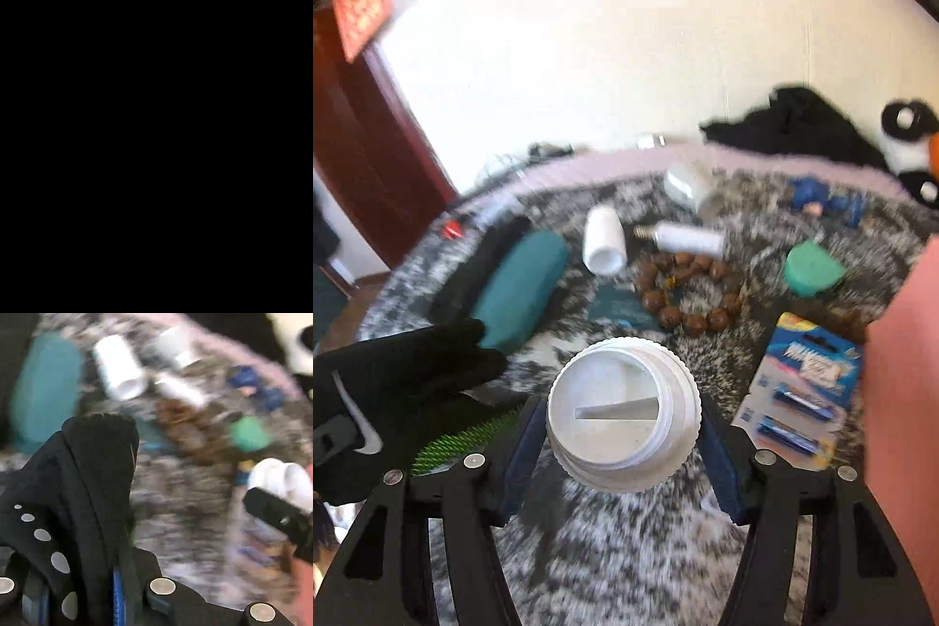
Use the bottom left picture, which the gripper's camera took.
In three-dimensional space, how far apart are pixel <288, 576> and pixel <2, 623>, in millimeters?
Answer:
It comes to 368 millimeters.
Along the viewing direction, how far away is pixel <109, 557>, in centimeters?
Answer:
Close to 8.8 centimeters.
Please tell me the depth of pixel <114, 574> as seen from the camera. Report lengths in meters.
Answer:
0.085 meters or so.
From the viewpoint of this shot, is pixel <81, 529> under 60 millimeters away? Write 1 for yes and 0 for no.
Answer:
0
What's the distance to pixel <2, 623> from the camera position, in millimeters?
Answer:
Estimated at 59 millimeters.
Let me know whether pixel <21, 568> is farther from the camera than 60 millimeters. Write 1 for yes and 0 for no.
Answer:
1
